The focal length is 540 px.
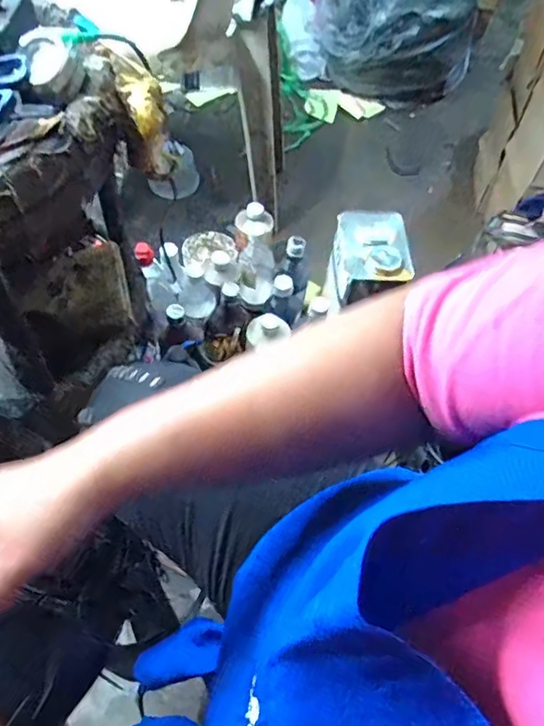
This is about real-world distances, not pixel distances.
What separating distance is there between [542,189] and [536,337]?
0.971 m

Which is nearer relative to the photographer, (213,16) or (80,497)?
(80,497)

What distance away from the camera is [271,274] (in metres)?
1.065

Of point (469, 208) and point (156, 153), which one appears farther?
point (469, 208)

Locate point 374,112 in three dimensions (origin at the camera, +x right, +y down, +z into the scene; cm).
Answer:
(26.5, -64.8, 156.1)

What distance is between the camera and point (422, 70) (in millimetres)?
1582

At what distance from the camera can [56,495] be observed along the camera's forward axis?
10.79 inches

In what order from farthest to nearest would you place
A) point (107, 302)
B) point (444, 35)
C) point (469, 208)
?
point (444, 35), point (469, 208), point (107, 302)

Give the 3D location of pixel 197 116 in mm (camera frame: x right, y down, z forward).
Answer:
(-196, -619, 1491)

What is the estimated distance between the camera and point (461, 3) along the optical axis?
5.043ft

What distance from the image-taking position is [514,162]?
120.6 cm

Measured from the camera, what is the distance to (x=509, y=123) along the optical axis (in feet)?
4.029

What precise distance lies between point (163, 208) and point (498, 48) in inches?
53.38

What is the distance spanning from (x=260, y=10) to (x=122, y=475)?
915 mm

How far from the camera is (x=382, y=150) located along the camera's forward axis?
4.805ft

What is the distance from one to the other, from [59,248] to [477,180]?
3.261 ft

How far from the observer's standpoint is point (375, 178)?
1.446 m

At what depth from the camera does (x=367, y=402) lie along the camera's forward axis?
1.041ft

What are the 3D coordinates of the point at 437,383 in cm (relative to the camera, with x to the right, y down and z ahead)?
(8.4, 1.2, 28.3)

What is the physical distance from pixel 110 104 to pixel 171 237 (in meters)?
0.724

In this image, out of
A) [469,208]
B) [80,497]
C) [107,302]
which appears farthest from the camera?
[469,208]

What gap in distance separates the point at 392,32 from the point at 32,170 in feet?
4.231

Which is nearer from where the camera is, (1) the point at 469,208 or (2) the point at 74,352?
(2) the point at 74,352
